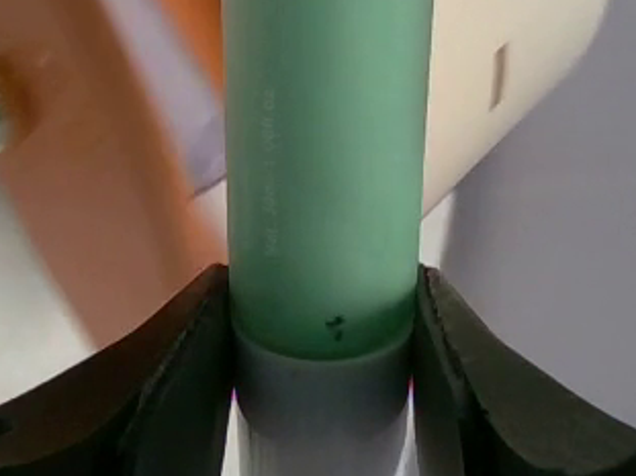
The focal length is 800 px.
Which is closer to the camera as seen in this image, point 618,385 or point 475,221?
point 618,385

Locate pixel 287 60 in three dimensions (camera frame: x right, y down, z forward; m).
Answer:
(-0.004, -0.024, 0.107)

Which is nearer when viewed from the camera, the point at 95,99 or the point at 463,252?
the point at 95,99

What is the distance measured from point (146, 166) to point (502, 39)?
0.470 feet

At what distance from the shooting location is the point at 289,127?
112 mm

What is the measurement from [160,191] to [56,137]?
0.099ft

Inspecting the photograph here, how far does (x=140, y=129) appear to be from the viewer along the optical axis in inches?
6.71

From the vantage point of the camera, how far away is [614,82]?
1.908 ft

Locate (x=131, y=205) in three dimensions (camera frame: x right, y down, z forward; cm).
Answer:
(-4.3, -0.8, 18.7)

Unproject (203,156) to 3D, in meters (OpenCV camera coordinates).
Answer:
(-0.032, -0.023, 0.229)

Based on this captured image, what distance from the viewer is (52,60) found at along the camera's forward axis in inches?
6.77

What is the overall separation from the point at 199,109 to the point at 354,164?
12.4 centimetres

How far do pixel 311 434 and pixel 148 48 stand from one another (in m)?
0.128

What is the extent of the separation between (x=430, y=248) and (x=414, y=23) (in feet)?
1.741

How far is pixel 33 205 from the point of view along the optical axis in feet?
0.703

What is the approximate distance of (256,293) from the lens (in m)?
0.126

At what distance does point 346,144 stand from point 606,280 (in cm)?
47.4

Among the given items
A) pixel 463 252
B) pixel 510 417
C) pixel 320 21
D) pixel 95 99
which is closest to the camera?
pixel 510 417

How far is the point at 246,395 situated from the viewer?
5.39 inches

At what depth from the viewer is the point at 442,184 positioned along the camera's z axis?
0.279 m

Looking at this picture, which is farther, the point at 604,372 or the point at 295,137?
the point at 604,372

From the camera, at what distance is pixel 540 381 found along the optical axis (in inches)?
3.67

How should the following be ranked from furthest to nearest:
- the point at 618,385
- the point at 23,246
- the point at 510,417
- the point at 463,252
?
1. the point at 463,252
2. the point at 618,385
3. the point at 23,246
4. the point at 510,417
